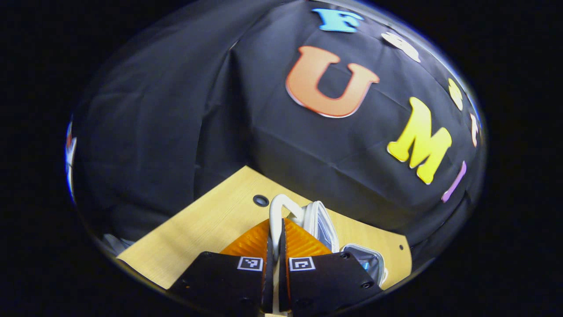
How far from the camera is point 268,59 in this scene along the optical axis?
1.240 feet

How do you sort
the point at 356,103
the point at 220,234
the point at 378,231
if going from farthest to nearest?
the point at 378,231 > the point at 356,103 > the point at 220,234

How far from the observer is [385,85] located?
1.072 ft

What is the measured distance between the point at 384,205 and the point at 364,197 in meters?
0.130

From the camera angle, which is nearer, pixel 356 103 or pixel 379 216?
pixel 356 103

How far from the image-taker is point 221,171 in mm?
578

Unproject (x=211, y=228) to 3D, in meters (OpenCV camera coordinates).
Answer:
(-0.150, 0.166, 0.248)

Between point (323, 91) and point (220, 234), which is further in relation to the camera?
point (323, 91)

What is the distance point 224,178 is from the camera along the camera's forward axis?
1.953 feet

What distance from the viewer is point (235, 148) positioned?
539 mm

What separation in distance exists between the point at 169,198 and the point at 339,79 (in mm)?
893

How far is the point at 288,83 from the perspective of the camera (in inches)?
16.11

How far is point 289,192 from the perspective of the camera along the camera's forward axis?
50.7 cm

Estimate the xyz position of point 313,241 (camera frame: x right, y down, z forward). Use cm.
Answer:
(2.5, 6.8, 8.7)

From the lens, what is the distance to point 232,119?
1.598 ft

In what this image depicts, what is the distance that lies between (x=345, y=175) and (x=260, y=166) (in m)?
0.321

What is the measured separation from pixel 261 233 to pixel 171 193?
0.627 metres

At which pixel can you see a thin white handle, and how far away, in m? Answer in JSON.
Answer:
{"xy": [276, 215], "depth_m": 0.120}
